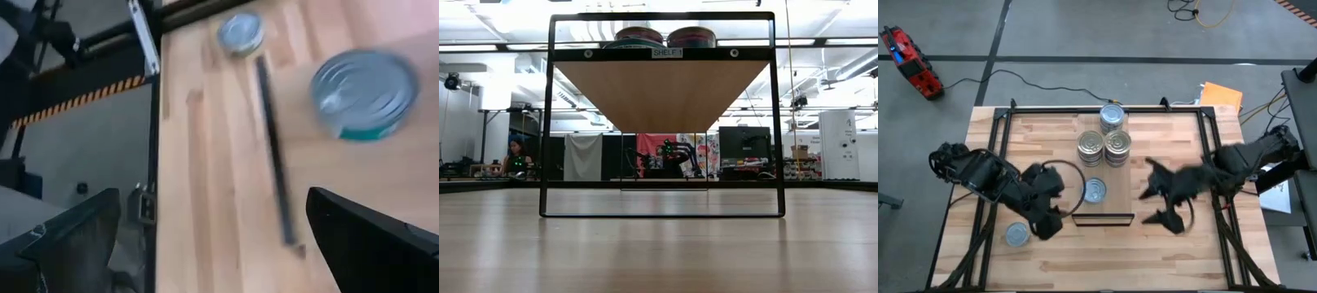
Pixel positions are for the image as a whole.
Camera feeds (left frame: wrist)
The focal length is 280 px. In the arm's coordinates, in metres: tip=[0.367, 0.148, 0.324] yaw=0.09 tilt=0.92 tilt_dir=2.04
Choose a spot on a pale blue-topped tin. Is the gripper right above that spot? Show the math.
Pale blue-topped tin: at (364, 91)
Where the gripper would land: (309, 272)
Offset right in the image ~ 0.089 m
Offset up in the image ~ 0.136 m
Image right, in the arm's axes = (cos(yaw), sin(yaw)) = (cos(0.09), sin(0.09)) = (0.996, 0.090)
Image up, in the arm's axes = (-sin(yaw), cos(yaw)) = (-0.090, 0.996)
Move = offset right * image right + offset up * image up = 0.089 * (0.996, 0.090) + 0.136 * (-0.090, 0.996) = (0.076, 0.143) m
New position = tip + move = (0.367, 0.148) + (0.076, 0.143) = (0.443, 0.291) m
Length of the move = sqrt(0.076**2 + 0.143**2) = 0.162 m
Lined up (within 0.02 m)? 0.162 >= 0.02, so no
